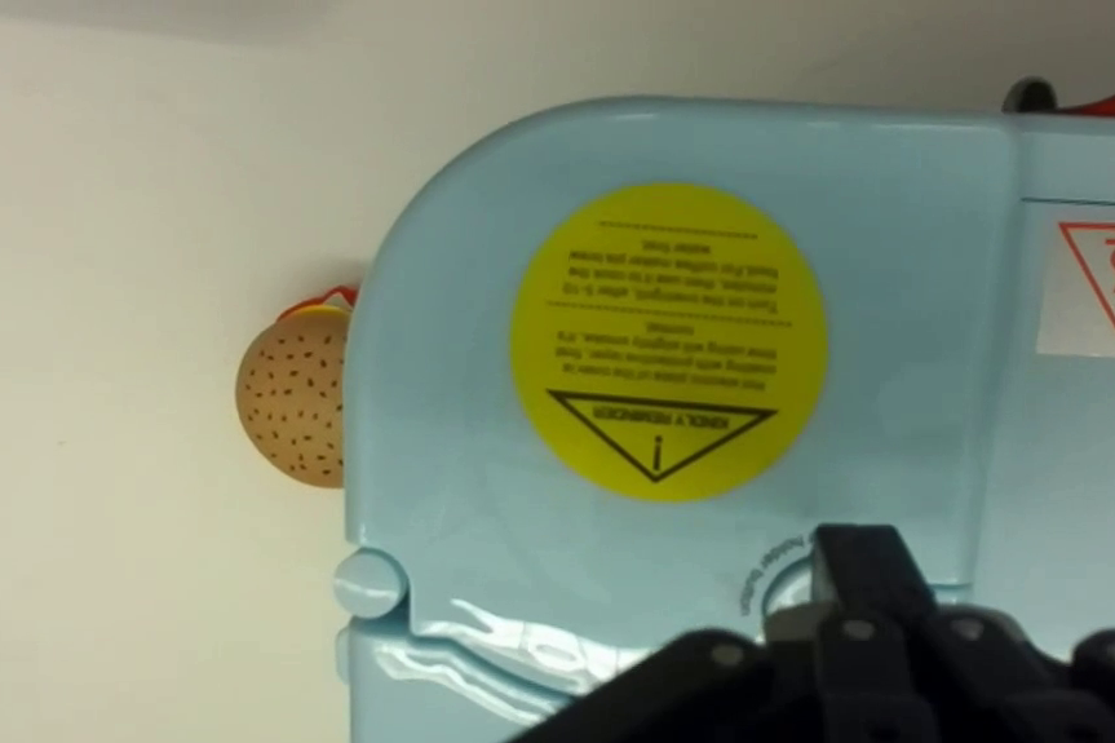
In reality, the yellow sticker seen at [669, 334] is 2.5 inches wide.
